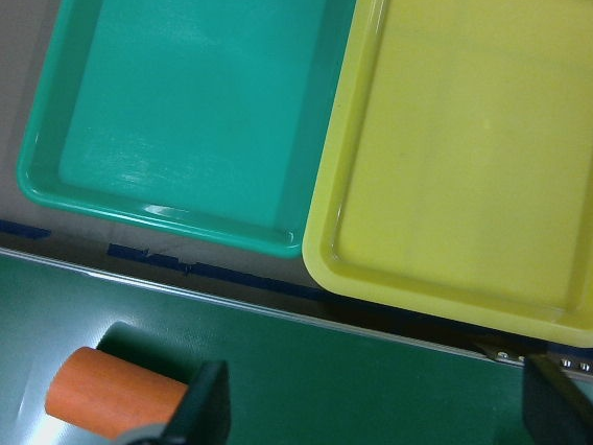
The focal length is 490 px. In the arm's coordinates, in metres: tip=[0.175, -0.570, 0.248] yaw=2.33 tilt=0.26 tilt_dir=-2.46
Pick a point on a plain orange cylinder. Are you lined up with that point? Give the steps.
Plain orange cylinder: pixel (100, 393)
Going straight down, the gripper lands at: (347, 307)
Offset right in the image ≈ -0.162 m
Offset up in the image ≈ -0.044 m
Image right, in the arm's axes = (cos(yaw), sin(yaw)) = (cos(2.33), sin(2.33)) = (-0.688, 0.725)
Image up, in the arm's axes = (-sin(yaw), cos(yaw)) = (-0.725, -0.688)
Move = offset right × image right + offset up × image up = -0.162 × (-0.688, 0.725) + (-0.044) × (-0.725, -0.688) = (0.143, -0.087) m
Goal = tip + move = (0.175, -0.570) + (0.143, -0.087) = (0.318, -0.657) m
Length of the move = √(0.143² + (-0.087)²) = 0.167 m
Lined up (within 0.02 m)? 0.167 ≥ 0.02, so no
